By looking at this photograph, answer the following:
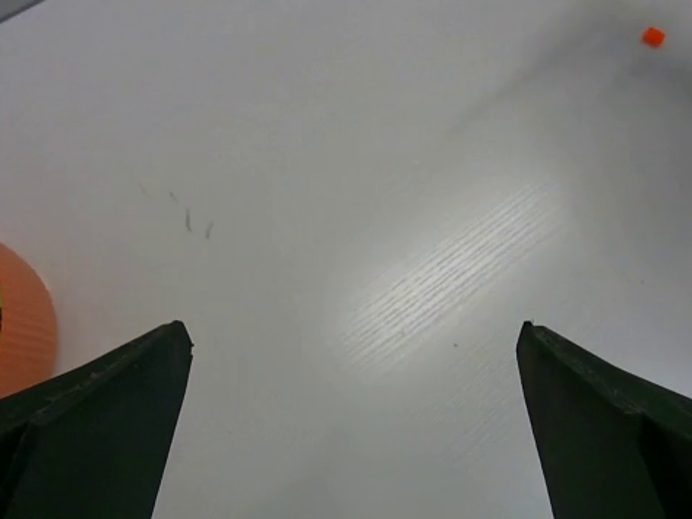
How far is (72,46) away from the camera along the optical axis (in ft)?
1.487

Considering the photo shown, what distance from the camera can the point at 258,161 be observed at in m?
0.442

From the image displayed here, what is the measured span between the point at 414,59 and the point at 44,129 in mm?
291

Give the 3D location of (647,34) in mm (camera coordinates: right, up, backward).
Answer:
(268, 201, -496)

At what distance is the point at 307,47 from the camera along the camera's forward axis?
1.539 ft

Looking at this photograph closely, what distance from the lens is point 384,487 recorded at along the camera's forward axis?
15.37 inches

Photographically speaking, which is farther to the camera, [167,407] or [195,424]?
[195,424]

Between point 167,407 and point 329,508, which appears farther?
point 329,508

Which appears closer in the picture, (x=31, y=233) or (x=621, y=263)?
(x=31, y=233)

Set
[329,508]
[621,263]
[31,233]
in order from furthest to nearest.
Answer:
[621,263] → [31,233] → [329,508]

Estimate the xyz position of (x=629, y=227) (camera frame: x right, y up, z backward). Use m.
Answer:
(0.231, 0.026, -0.452)

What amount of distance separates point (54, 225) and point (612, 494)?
16.45 inches

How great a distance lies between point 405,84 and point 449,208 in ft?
0.364

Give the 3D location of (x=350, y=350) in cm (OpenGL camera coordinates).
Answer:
(0.4, -6.5, -41.2)

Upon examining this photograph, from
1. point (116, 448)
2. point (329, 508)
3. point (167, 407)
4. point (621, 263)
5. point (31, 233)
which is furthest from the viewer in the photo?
point (621, 263)

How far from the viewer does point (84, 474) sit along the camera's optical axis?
0.098 meters

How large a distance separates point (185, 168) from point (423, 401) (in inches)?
9.68

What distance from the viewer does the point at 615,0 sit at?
505 millimetres

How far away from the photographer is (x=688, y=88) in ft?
1.604

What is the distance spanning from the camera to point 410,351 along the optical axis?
1.361 feet

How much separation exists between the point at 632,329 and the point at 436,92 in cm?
24.4

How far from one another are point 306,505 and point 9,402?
1.056 feet

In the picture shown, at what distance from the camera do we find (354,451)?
0.395 metres
